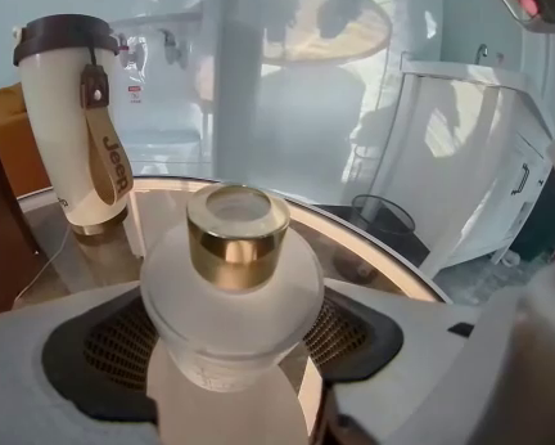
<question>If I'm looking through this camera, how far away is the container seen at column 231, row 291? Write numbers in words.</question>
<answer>Eight centimetres</answer>
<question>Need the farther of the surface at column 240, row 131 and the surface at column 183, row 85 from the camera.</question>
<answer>The surface at column 240, row 131</answer>
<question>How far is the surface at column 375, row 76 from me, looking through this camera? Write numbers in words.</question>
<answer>Sixty-five centimetres</answer>
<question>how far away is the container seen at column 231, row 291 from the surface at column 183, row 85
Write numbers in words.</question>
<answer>Forty-six centimetres</answer>
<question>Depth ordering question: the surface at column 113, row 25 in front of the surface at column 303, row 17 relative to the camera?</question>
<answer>Yes</answer>
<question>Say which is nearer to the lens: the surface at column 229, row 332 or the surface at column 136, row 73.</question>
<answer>The surface at column 229, row 332</answer>
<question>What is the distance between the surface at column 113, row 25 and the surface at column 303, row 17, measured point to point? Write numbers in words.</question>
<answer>Sixty-two centimetres</answer>
